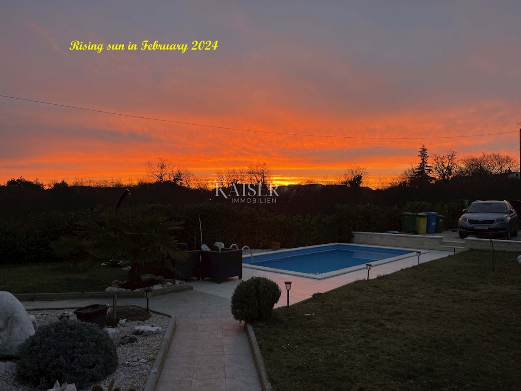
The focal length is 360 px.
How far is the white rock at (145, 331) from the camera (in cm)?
505.9
